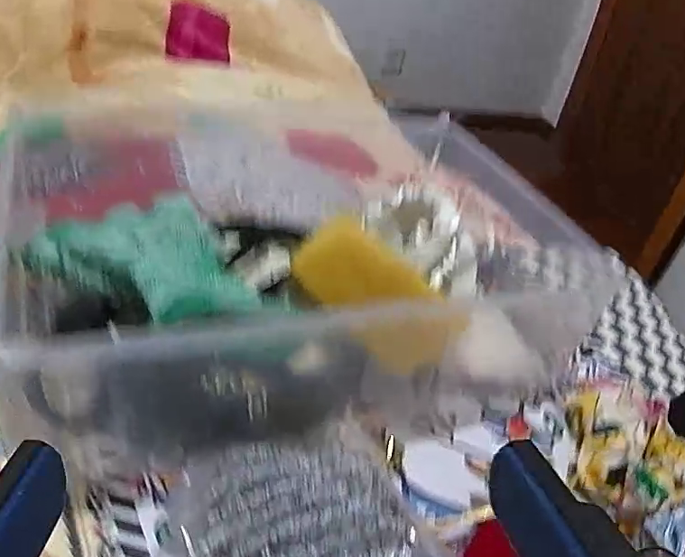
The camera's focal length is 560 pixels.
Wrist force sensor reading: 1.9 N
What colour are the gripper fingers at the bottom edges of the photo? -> The gripper fingers are dark blue.
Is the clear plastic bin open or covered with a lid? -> Open, no lid
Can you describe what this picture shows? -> A clear plastic bin holding a green cloth, a yellow block-shaped item and other odds and ends is seen between two dark blue gripper fingers, with a tan cover and a cluttered surface around it.
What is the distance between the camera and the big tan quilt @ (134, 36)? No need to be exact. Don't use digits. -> twenty-two inches
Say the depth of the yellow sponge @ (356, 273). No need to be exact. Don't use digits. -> eight inches
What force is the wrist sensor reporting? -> The wrist sensor is reporting a force of 1.9 N.
